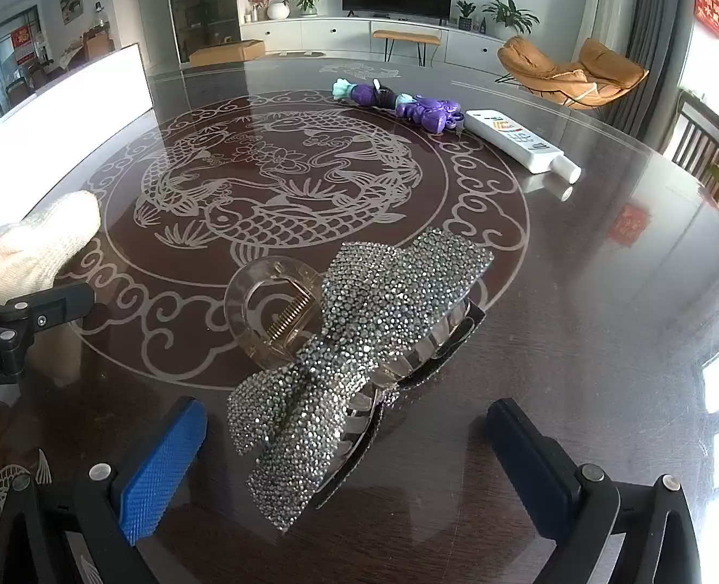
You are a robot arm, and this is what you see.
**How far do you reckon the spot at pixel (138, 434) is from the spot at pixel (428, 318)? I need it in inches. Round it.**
About 5 inches.

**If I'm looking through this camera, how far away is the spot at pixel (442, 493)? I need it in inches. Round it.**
About 4 inches.

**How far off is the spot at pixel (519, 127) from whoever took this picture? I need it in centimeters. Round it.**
About 25 centimeters.

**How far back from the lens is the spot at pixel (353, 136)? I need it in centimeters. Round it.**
About 25 centimeters.

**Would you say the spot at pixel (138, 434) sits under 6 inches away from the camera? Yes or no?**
Yes.

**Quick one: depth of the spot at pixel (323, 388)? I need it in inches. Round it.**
About 3 inches.

